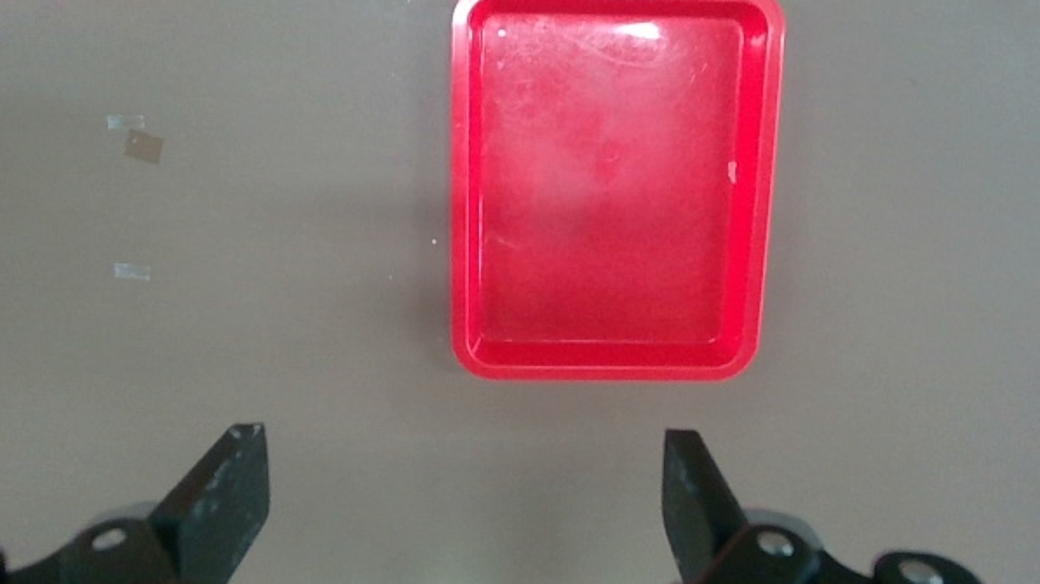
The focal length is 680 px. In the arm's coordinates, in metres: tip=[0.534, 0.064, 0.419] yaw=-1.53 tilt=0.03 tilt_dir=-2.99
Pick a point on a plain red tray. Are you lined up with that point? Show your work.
Plain red tray: pixel (614, 107)
Going straight down, the gripper lands at: (497, 196)
Error right in the image ≈ 0.099 m
Error up in the image ≈ 0.075 m
Image right, in the arm's axes = (cos(yaw), sin(yaw)) = (cos(-1.53), sin(-1.53)) = (0.041, -0.999)
Image up, in the arm's axes = (-sin(yaw), cos(yaw)) = (0.999, 0.041)
Move = error right × image right + error up × image up = 0.099 × (0.041, -0.999) + 0.075 × (0.999, 0.041) = (0.079, -0.096) m
Goal = tip + move = (0.534, 0.064) + (0.079, -0.096) = (0.613, -0.032) m
Distance to move = √(0.079² + (-0.096)²) = 0.124 m
Lined up (within 0.02 m)? 0.124 ≥ 0.02, so no
